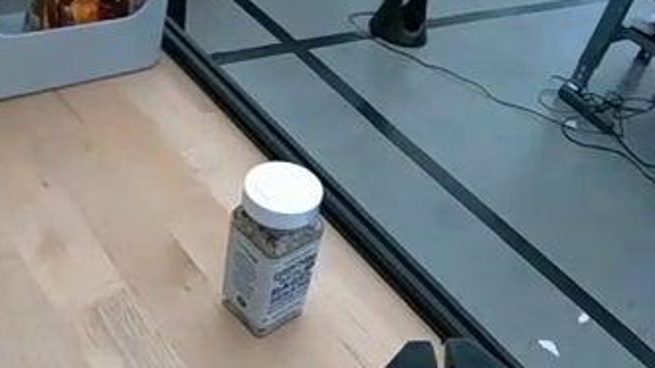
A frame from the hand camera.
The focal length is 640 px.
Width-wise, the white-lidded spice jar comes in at 0.052 metres.
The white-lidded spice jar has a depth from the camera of 0.352 metres.
